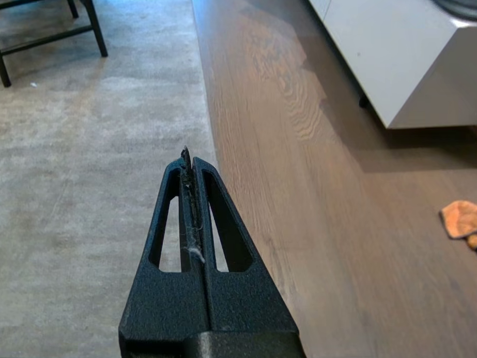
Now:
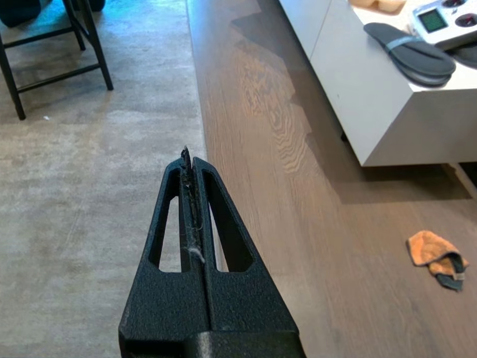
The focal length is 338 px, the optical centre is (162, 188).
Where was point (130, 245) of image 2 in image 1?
[124, 218]
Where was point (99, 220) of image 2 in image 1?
[89, 190]
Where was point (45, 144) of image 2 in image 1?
[31, 111]
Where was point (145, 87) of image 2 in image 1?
[143, 53]
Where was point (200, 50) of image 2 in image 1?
[202, 18]
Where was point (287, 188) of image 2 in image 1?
[300, 156]
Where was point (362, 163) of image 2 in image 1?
[387, 125]
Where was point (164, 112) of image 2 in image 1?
[163, 78]
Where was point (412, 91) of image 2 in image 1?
[455, 28]
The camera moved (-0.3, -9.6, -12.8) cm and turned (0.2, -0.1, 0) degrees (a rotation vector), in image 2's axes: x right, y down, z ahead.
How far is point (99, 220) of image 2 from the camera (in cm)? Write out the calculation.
Same point in image 1: (89, 190)
Lens distortion: small
With the camera's turn undone = (89, 190) rotated by (-0.2, 0.1, 0) degrees = (90, 191)
Disparity in y = 191 - 220 = -29 px
Pixels from centre = 191 - 188 = 3 px
Depth = (focal length · move down - pixels from centre · move ahead) / disparity = (338 · (-9.6) - 3 · (-12.8)) / (-29) = (-3244.8 - (-38.4)) / (-29) = -3206.4 / (-29) = 110.6 cm
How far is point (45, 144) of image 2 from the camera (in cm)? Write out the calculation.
Same point in image 1: (31, 111)
Lens distortion: small
With the camera's turn undone = (31, 111) rotated by (-0.2, 0.1, 0) degrees = (32, 112)
Disparity in y = 112 - 144 = -32 px
Pixels from centre = 112 - 188 = -76 px
Depth = (focal length · move down - pixels from centre · move ahead) / disparity = (338 · (-9.6) - (-76) · (-12.8)) / (-32) = (-3244.8 - 972.8) / (-32) = -4217.6 / (-32) = 131.8 cm
